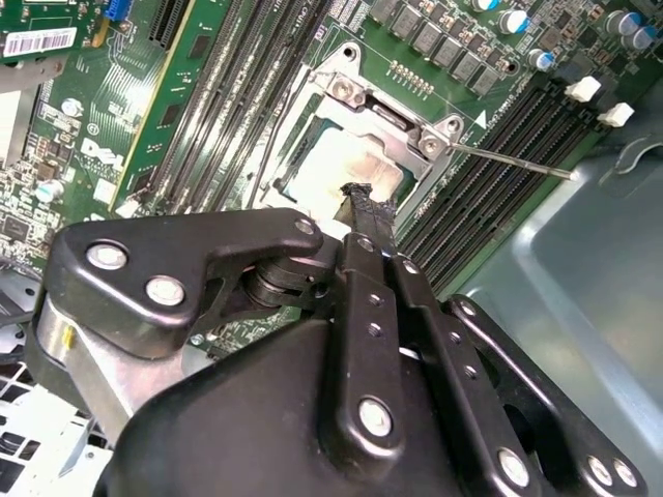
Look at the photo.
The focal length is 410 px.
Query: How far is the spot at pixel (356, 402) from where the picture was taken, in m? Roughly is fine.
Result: About 0.06 m.
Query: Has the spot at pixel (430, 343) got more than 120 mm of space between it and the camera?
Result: No.
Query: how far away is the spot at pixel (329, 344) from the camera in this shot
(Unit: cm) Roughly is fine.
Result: About 8 cm.
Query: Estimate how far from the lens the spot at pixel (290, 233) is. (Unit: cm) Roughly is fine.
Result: About 11 cm.
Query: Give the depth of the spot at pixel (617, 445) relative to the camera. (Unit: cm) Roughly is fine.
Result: About 13 cm.
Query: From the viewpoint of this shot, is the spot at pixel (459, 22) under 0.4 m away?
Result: Yes.
